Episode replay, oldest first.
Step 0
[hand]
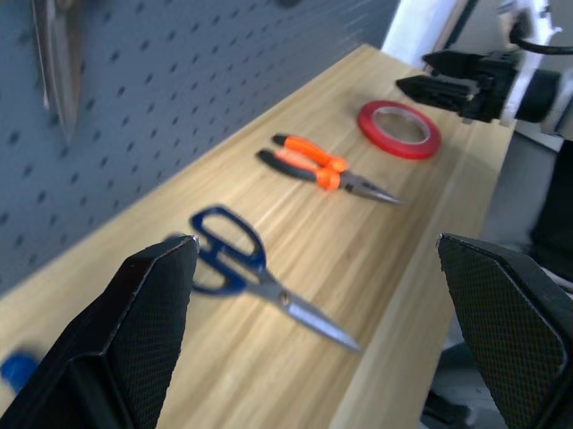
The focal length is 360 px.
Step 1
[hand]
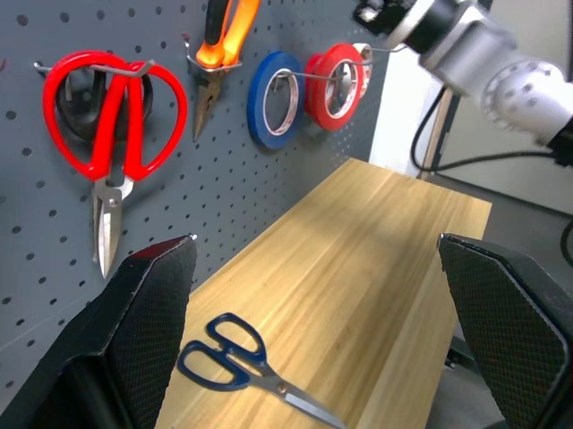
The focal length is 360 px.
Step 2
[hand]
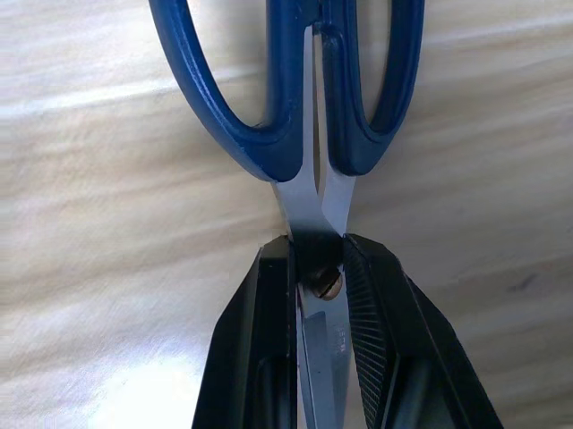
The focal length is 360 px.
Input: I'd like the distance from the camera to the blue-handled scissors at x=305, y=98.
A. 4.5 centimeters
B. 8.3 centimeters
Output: B
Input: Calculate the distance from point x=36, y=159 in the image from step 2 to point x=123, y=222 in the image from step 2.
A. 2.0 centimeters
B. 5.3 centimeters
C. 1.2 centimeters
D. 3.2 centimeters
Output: D
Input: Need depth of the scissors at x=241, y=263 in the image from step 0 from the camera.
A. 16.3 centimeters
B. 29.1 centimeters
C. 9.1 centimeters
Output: B
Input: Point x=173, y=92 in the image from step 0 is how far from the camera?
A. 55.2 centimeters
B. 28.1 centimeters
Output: B
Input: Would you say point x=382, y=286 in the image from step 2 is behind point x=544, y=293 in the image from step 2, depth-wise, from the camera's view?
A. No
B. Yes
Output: A
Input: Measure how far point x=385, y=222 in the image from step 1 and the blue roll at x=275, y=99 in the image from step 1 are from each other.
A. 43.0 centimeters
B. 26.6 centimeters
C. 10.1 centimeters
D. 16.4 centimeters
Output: B
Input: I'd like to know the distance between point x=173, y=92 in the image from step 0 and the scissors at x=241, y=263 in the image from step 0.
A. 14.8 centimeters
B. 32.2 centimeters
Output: A
